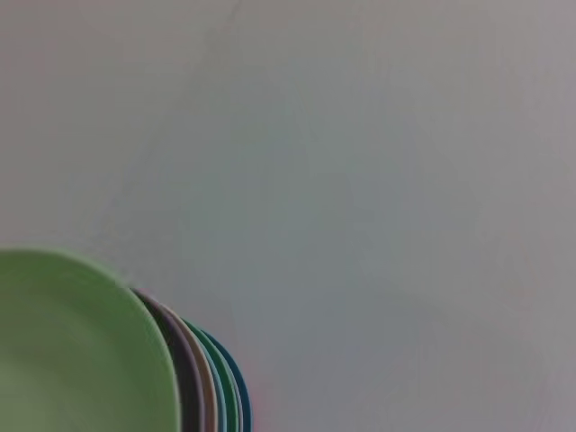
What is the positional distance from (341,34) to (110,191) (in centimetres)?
32.2

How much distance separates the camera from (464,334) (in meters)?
0.535

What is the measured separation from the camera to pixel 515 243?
56.0cm

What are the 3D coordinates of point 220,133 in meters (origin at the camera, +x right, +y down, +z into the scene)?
(-0.082, -0.094, 0.613)

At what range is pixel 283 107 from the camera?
0.621 metres

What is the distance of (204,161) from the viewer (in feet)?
1.977

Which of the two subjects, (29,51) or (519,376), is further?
(29,51)

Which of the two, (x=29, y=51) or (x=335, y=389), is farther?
(x=29, y=51)

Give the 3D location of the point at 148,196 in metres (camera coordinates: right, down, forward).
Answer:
(-0.158, -0.022, 0.590)

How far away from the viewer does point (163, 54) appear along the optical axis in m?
0.645

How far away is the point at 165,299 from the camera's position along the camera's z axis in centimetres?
55.3

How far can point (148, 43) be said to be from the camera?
2.131 feet

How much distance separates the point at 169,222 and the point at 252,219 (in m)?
0.088

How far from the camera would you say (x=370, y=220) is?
577mm

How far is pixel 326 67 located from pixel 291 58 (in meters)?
0.043

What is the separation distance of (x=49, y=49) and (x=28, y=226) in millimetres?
217

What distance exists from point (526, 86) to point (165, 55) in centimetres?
41.4

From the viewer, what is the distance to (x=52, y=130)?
2.008 ft

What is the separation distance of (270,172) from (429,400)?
0.281 m

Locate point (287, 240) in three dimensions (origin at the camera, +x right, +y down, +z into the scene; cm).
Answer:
(-0.7, 2.5, 57.2)
